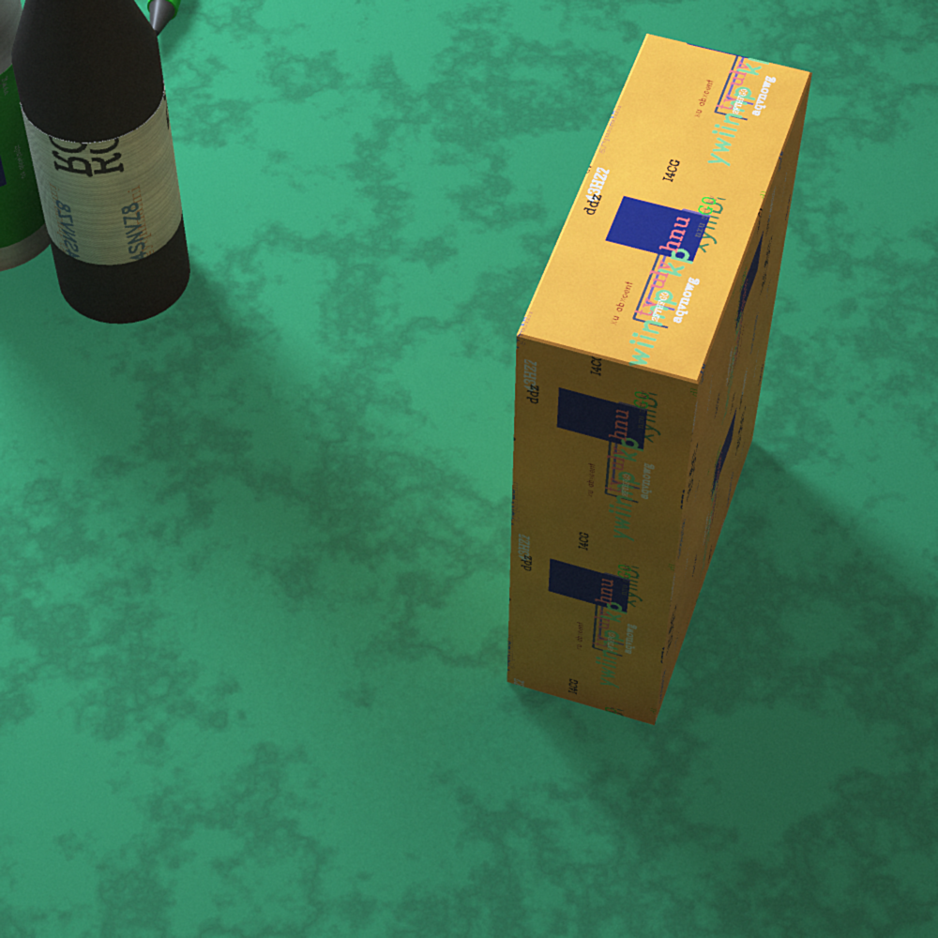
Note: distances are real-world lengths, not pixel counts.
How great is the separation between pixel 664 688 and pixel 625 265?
0.21 metres

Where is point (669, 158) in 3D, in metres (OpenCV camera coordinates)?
(0.069, -0.107, 0.809)

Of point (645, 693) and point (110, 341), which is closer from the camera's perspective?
point (645, 693)

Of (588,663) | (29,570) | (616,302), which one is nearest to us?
(616,302)

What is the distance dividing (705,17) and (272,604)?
40.3 centimetres

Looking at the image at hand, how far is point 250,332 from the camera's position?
1.05 meters

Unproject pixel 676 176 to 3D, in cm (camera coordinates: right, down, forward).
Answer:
(7.2, -10.1, 80.4)

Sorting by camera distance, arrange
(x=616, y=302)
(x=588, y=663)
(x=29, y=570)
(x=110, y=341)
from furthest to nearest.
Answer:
(x=110, y=341), (x=29, y=570), (x=588, y=663), (x=616, y=302)

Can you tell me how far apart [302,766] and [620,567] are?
0.16m

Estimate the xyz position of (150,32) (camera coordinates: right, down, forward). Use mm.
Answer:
(-130, -178, 952)

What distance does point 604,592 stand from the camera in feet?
2.83

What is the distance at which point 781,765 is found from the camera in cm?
91.5

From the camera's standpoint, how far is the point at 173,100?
113.3 cm

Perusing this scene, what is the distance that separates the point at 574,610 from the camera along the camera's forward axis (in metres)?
0.88

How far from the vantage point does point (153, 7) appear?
1155 millimetres

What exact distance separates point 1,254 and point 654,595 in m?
0.38

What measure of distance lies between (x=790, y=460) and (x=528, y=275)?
0.15m

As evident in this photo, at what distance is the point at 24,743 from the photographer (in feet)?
3.02

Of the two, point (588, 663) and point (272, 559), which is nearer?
point (588, 663)

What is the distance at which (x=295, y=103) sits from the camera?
1132mm

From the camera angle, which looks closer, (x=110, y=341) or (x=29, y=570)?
(x=29, y=570)

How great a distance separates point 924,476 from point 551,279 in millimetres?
286

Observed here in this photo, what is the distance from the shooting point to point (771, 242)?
0.86 meters
